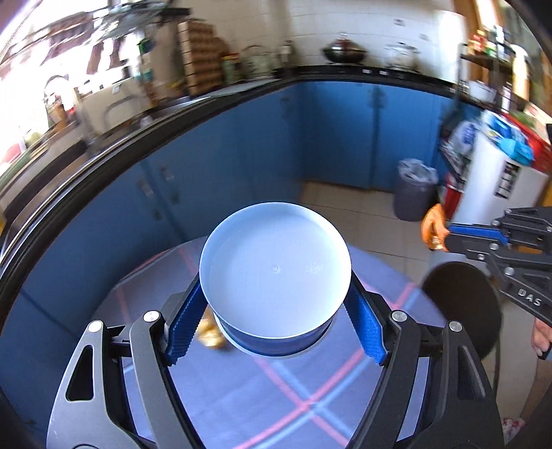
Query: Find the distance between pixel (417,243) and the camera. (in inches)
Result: 39.2 inches
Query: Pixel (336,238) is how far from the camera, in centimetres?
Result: 10.0 centimetres
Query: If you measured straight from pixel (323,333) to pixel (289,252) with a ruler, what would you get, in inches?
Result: 1.9 inches
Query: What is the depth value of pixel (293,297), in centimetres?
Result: 8.6 centimetres
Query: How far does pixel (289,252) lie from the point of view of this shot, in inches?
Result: 3.9 inches
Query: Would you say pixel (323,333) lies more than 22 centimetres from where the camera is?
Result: No
